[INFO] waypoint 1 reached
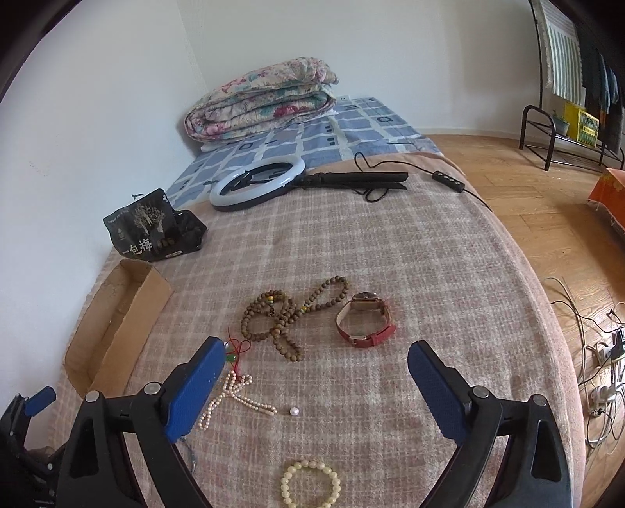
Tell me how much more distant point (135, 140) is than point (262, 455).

18.0 inches.

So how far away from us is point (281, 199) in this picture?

18.7 inches.

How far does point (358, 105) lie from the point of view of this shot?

41.4 inches.

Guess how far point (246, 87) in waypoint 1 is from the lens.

31.2 inches.

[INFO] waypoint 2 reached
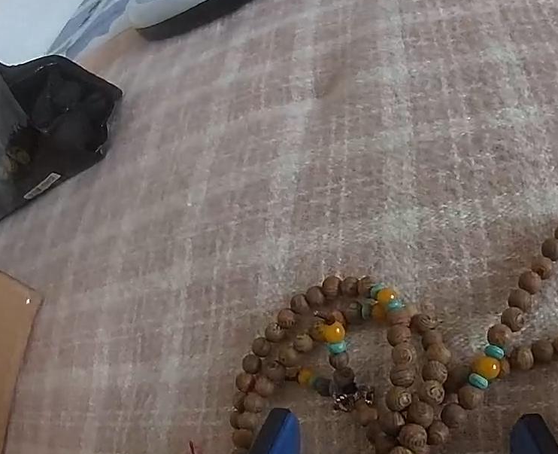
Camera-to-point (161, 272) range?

8.0 inches.

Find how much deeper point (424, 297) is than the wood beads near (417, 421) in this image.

1.2 inches.

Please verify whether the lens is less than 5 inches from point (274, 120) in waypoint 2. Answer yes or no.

No.

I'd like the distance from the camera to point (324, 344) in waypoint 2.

5.5 inches.

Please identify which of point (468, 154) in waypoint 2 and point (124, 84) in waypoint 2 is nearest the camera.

Point (468, 154) in waypoint 2.

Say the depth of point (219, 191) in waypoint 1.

22.1 inches.

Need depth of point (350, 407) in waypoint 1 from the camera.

8.0 inches.

